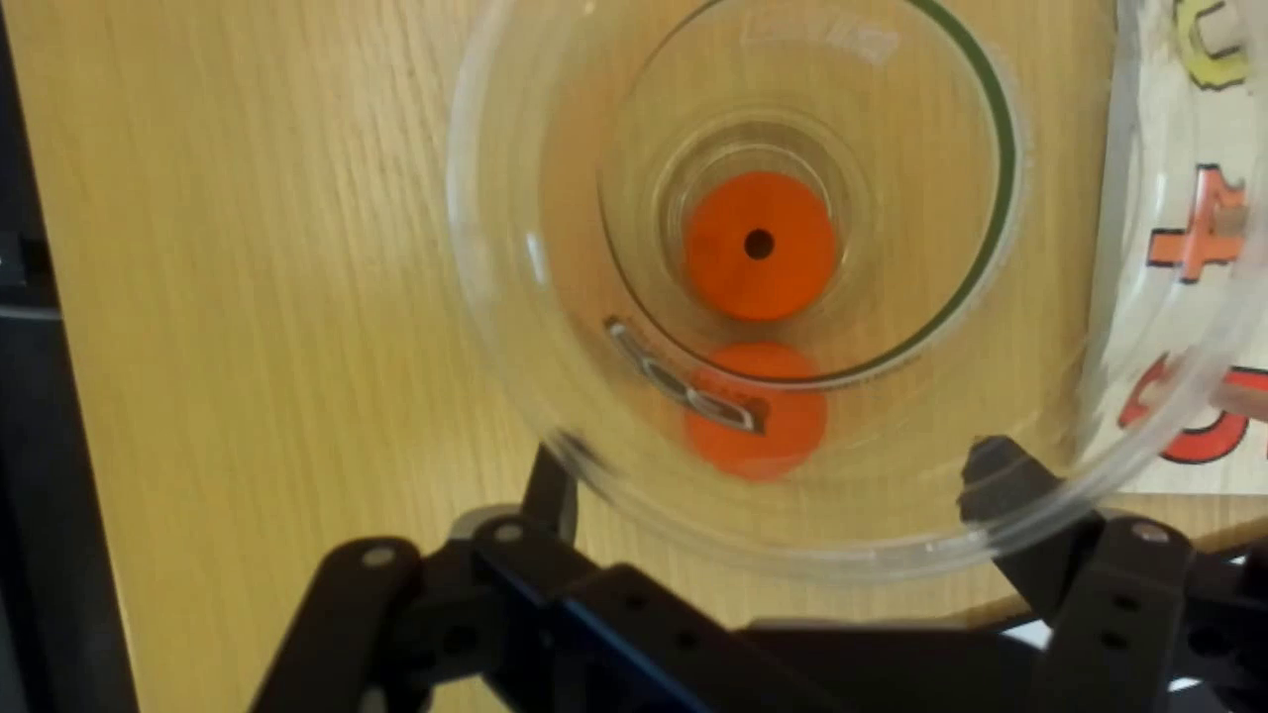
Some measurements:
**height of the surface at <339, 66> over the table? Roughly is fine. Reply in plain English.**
It's 0 cm up.

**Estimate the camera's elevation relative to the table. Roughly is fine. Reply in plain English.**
It's 19 cm up.

